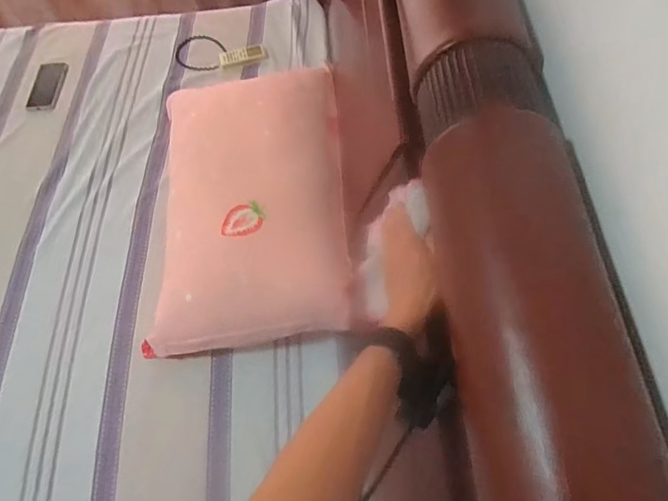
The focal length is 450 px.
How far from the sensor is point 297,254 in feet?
2.733

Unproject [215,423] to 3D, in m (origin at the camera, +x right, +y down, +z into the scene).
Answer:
(-0.222, 0.322, 0.833)

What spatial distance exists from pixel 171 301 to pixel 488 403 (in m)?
0.639

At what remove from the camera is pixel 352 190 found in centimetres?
88.7

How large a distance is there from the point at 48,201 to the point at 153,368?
1.584 ft

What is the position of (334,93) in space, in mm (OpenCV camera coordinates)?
(1, -357, 1016)

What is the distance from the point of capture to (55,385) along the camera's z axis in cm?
85.1

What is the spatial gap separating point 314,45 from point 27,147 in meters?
0.772

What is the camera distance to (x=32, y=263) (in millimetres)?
966

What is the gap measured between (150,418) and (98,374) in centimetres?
13.8

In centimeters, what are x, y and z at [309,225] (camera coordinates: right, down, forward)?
(-4.8, -4.8, 85.5)

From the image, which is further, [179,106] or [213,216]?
[179,106]

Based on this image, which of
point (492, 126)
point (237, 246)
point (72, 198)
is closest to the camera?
point (492, 126)

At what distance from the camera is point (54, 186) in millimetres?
1032

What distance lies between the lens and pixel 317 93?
100.3cm

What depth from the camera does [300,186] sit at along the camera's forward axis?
0.883 meters

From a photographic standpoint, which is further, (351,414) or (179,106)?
(179,106)

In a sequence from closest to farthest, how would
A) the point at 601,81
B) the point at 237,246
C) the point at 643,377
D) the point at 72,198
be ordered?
the point at 643,377 < the point at 601,81 < the point at 237,246 < the point at 72,198

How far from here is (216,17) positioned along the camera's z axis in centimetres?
121.1

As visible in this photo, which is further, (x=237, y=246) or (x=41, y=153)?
(x=41, y=153)

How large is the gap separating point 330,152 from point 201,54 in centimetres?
52.3

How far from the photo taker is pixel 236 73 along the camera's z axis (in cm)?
115.9

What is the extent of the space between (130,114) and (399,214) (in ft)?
2.843
